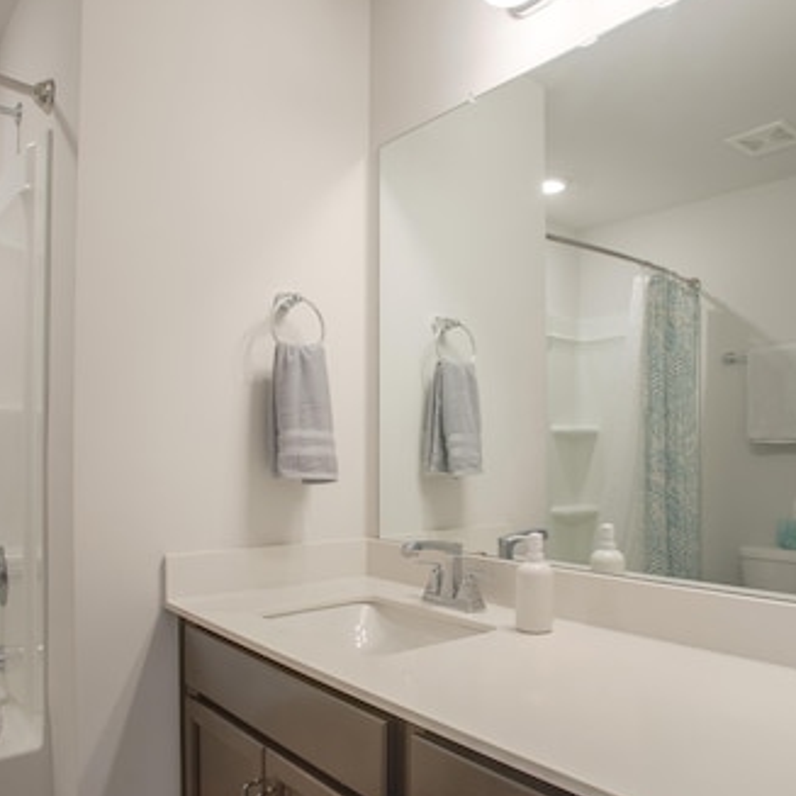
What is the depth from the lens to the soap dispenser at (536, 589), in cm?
137.8
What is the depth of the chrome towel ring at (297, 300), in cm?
184.8
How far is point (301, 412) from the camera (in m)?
1.765
